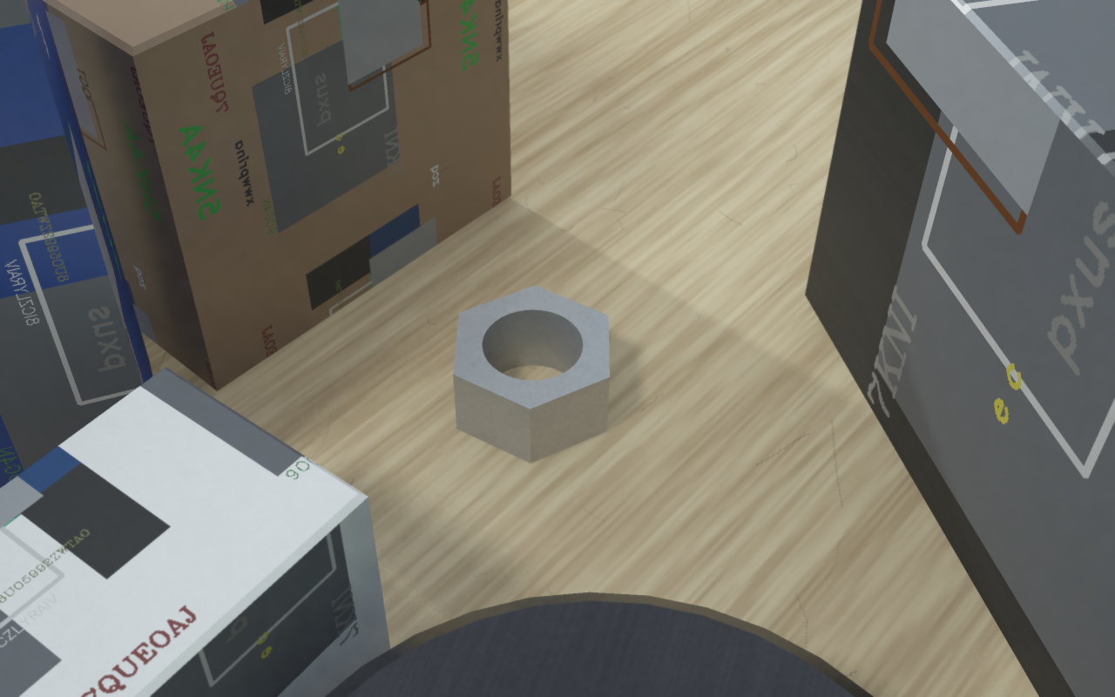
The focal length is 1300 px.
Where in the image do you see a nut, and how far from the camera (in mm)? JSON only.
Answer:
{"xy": [530, 341], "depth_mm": 228}

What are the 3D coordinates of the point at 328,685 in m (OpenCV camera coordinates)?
(-0.030, 0.044, 0.169)

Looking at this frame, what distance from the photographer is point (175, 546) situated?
150 mm

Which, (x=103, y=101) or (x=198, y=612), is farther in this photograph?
(x=103, y=101)

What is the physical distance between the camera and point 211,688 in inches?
5.75

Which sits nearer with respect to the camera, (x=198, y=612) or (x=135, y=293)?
(x=198, y=612)

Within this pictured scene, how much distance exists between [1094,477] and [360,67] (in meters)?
0.129

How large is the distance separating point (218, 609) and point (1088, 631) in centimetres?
11.1

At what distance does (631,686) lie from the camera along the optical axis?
0.147 metres

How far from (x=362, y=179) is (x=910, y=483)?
0.107 meters

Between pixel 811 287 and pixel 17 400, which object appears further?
pixel 811 287

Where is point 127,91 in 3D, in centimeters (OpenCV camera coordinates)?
(-6.2, -3.7, 18.6)

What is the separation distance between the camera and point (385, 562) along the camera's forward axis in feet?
0.662

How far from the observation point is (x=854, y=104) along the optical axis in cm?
21.1

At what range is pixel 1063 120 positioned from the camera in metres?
0.156

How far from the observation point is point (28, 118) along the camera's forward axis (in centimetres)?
15.2

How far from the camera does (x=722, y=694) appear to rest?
14.7cm

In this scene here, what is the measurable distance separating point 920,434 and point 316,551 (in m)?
0.104
